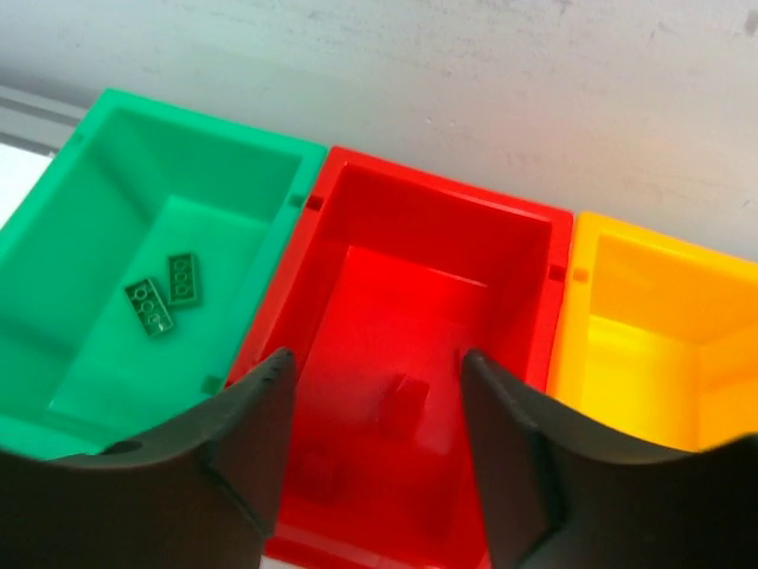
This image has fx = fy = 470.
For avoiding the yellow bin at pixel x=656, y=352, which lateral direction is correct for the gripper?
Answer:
Left.
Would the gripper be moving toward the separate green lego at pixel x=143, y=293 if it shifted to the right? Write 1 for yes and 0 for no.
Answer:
0
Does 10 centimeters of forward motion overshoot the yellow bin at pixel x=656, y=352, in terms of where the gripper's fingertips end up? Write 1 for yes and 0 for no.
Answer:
1
